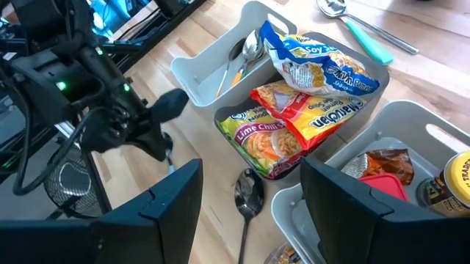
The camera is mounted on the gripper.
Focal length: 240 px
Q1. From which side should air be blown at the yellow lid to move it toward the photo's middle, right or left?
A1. right

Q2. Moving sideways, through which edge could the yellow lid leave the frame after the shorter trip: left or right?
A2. right

